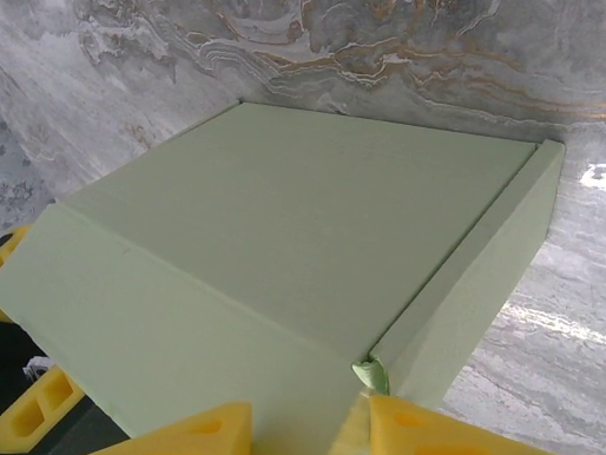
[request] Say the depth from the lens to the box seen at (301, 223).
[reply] 13.6 cm.
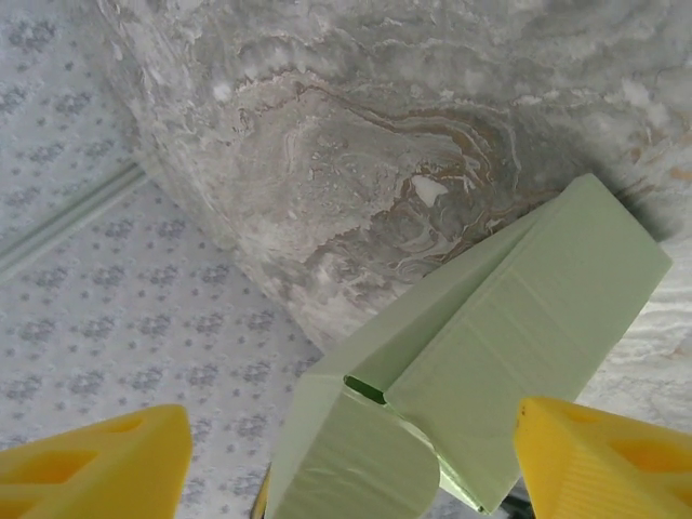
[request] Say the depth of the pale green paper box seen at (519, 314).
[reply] 12.7 cm.
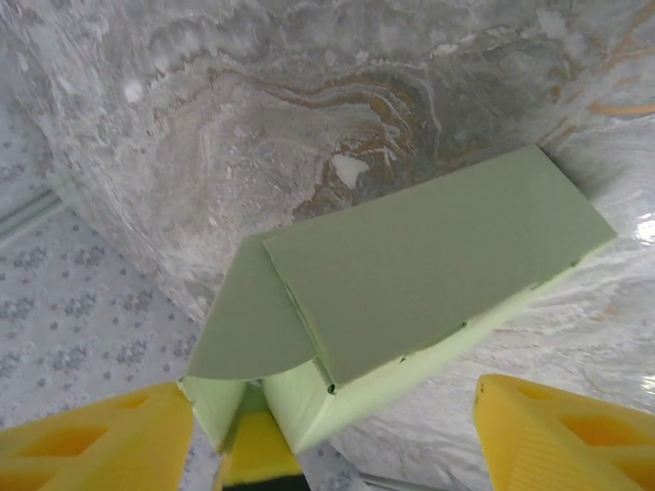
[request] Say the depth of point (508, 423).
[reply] 7.8 cm.
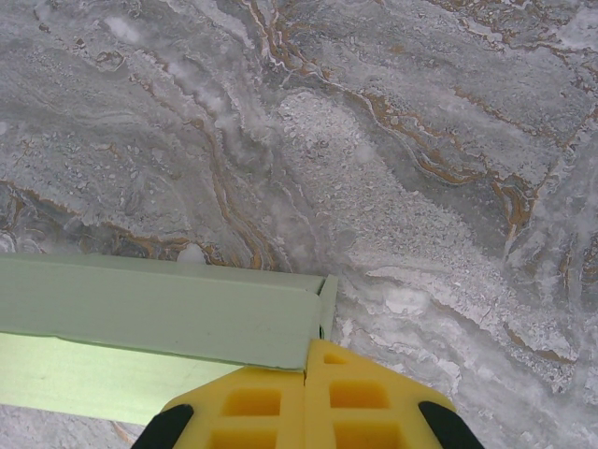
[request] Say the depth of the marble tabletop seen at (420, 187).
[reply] 22.1 cm.
